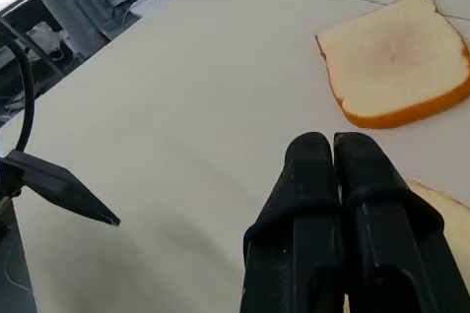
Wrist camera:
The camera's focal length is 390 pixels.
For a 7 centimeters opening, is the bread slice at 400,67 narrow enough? No.
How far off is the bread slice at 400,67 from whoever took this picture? Looks like 297 millimeters.
